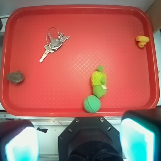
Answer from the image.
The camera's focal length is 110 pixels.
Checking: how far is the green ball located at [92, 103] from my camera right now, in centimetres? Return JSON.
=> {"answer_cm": 24.4}
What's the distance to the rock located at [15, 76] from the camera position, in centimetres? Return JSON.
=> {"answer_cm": 26.5}
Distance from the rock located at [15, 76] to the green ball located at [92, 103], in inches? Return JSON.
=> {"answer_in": 7.7}
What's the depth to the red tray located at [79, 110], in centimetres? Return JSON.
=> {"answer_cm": 26.2}
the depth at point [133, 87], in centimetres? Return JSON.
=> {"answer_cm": 28.4}
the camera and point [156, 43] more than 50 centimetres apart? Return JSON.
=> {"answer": false}
